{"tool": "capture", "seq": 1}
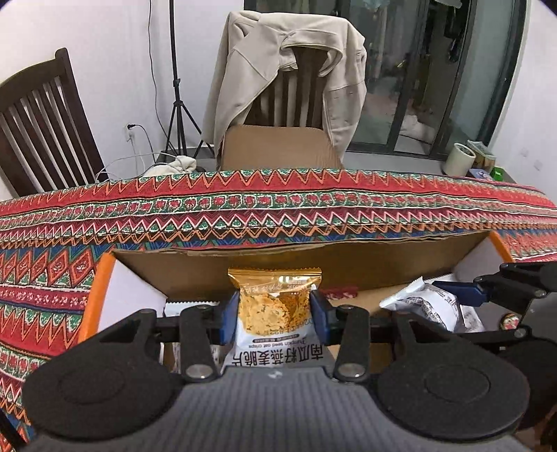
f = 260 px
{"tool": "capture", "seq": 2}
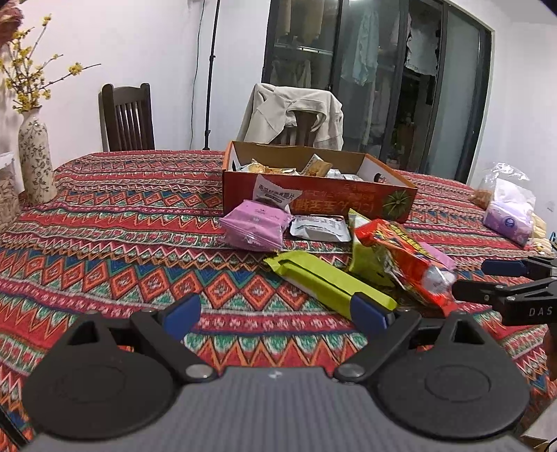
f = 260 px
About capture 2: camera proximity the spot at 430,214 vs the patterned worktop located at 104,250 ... the patterned worktop located at 104,250
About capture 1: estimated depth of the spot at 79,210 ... 27.1 centimeters
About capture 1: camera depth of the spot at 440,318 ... 15.4 centimeters
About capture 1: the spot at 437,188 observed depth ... 34.4 centimeters
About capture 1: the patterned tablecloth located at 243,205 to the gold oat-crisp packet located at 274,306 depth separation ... 15.6 centimeters
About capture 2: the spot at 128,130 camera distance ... 88.5 centimeters
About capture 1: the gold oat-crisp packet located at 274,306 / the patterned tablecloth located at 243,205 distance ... 17.5 centimeters
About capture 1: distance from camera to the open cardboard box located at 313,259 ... 17.8 centimeters
